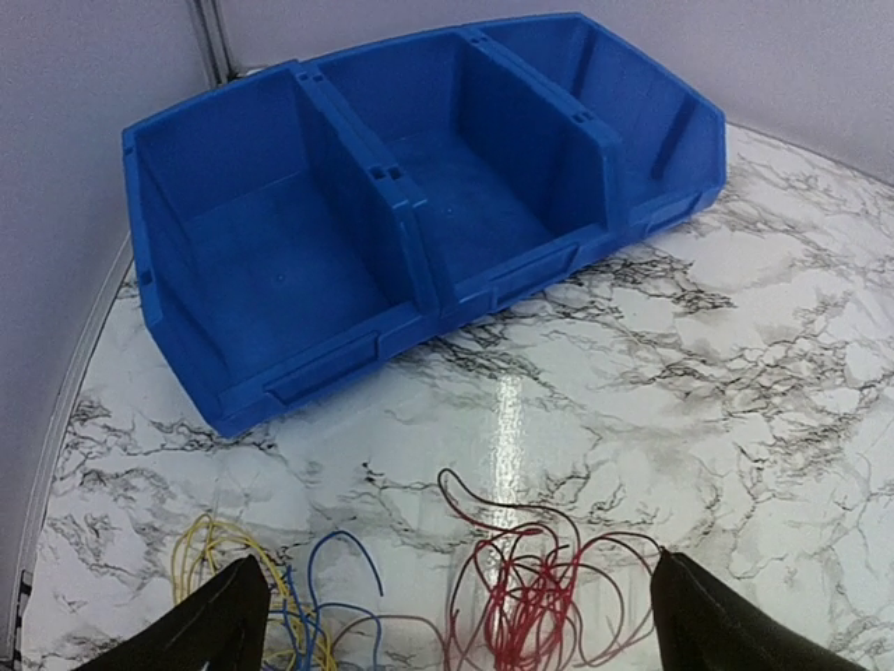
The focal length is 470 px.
> Question for the scene: gripper goes 100 millimeters ahead in its facing direction — is the blue three-compartment bin at (426,234) still beyond it?
Options: Yes | No
Yes
> How far across, left or right, is the blue three-compartment bin at (426,234) from the jaws?
left 18 millimeters
> Q: Based on the wrist camera image, which vertical direction must the end effector shift to point directly at the blue three-compartment bin at (426,234)?
Options: up | down
up
